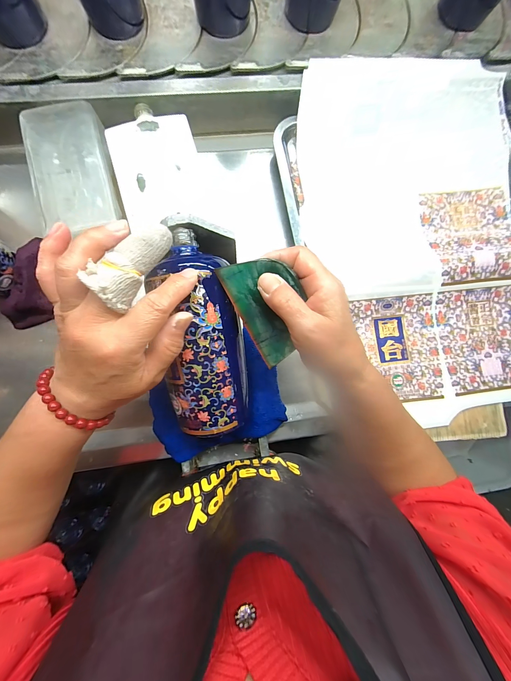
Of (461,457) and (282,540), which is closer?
(282,540)

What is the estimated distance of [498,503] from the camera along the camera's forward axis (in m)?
1.352

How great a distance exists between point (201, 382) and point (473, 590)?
0.768 feet

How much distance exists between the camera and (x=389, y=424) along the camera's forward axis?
23.7cm

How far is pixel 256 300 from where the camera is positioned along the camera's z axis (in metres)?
0.222

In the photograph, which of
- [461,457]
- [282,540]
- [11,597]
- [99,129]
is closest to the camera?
[282,540]

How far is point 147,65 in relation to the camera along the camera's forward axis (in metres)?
0.356

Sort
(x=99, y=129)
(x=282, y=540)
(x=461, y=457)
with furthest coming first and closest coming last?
(x=461, y=457) → (x=99, y=129) → (x=282, y=540)

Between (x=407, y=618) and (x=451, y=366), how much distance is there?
30.7 cm

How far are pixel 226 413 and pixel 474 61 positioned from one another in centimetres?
60.0

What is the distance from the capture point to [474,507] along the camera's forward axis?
0.234 meters

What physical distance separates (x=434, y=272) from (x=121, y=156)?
43.2 cm

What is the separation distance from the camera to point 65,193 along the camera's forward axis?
0.315 meters

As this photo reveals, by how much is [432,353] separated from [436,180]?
0.260 meters

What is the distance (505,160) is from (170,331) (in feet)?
1.777

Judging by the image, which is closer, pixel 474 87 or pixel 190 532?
pixel 190 532

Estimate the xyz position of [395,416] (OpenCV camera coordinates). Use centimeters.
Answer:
(12.9, 7.0, 24.1)

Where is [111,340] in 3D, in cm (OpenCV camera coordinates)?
(-9.3, 0.0, 16.9)

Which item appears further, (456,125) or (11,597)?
(456,125)

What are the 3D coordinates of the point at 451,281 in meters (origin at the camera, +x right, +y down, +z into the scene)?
(0.270, -0.081, 0.361)

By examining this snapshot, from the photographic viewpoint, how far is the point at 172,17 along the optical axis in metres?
0.366

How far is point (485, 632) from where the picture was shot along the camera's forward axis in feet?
0.480

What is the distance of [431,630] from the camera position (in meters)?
0.147
